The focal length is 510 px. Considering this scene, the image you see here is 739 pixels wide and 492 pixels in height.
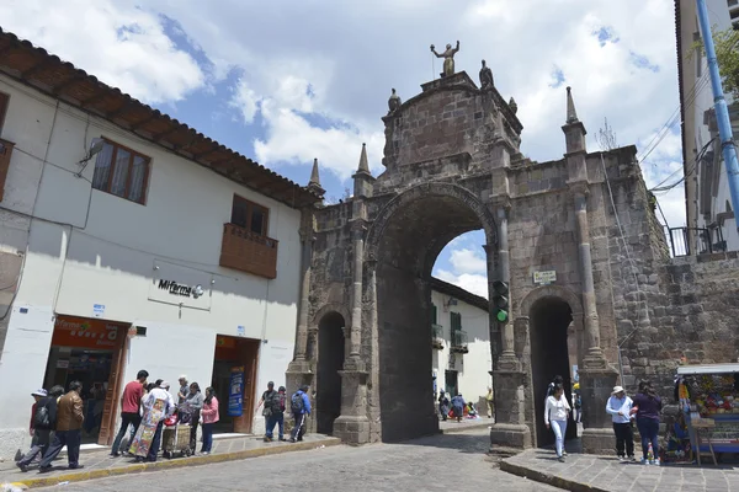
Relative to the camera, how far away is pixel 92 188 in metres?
11.2

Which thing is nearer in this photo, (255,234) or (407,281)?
(255,234)

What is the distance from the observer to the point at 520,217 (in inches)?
549

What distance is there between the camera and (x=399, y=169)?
1661cm

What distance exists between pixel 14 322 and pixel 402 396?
11.1 m

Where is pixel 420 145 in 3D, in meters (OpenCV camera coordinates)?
(1.68, -3.30, 16.80)

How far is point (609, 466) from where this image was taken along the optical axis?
30.9ft

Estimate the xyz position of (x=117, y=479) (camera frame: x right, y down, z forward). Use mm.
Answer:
(-4167, 3861, 8453)

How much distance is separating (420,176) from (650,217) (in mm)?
6533

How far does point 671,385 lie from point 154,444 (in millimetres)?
10751

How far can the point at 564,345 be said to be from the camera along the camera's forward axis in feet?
53.5

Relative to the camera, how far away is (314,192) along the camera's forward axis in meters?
17.3

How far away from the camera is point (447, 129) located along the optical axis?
16344mm

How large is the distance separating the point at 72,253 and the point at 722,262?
1383 centimetres

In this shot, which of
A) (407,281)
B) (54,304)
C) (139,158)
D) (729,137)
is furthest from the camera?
(407,281)

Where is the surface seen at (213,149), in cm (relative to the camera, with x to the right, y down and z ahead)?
(-414, -257, 1358)

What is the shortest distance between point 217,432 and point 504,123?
12.7 metres

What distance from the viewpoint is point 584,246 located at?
12.5 metres

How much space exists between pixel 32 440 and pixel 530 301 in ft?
36.1

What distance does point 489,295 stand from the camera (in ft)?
45.8

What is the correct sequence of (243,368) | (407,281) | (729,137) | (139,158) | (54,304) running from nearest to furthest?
(729,137) < (54,304) < (139,158) < (243,368) < (407,281)

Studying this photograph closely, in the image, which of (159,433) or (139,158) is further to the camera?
(139,158)

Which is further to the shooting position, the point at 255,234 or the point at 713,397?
the point at 255,234
